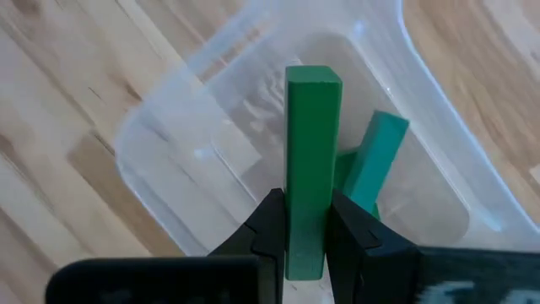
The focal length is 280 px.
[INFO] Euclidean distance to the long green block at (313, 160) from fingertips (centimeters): 3
